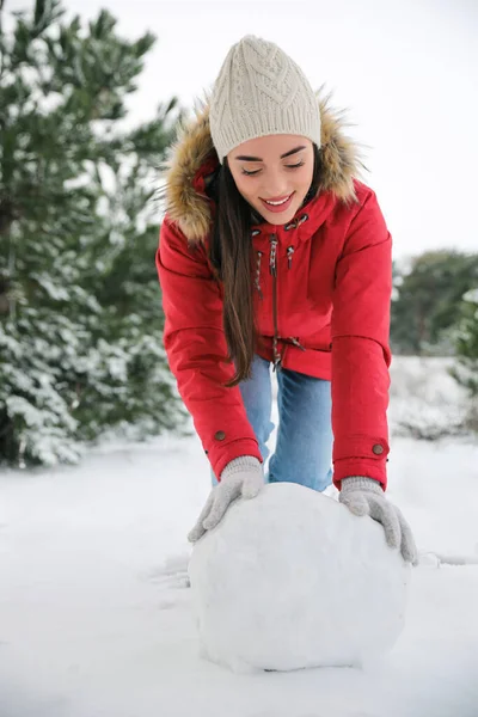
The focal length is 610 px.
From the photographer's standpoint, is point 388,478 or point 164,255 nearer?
point 164,255

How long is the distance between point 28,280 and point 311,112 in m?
2.40

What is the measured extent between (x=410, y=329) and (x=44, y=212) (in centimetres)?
889

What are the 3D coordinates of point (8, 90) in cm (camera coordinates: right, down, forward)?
(-132, -153, 351)

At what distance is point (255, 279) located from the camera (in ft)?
5.50

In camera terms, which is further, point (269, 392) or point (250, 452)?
point (269, 392)

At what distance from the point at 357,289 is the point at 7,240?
2.43 metres

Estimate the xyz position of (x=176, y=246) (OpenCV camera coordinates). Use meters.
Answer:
(-0.17, -0.30, 1.67)

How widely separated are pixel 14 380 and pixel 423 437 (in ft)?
9.69

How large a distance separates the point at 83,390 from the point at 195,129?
2329 mm

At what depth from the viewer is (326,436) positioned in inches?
82.8

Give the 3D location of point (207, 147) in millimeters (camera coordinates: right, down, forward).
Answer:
(-84, -562, 1633)

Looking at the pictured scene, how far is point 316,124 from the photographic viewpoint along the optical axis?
58.9 inches

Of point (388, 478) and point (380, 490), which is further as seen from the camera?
point (388, 478)

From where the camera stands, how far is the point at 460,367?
492 centimetres

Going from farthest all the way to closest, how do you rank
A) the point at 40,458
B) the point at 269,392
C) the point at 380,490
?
the point at 40,458
the point at 269,392
the point at 380,490

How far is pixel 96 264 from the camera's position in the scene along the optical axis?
12.5 feet

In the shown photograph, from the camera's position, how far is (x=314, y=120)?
149cm

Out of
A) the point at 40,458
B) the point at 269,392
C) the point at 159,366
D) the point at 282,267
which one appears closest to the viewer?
the point at 282,267

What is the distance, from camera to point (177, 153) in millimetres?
1643

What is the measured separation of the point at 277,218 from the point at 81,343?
236cm

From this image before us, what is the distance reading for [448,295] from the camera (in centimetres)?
1052

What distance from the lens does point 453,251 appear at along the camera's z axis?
11094 mm
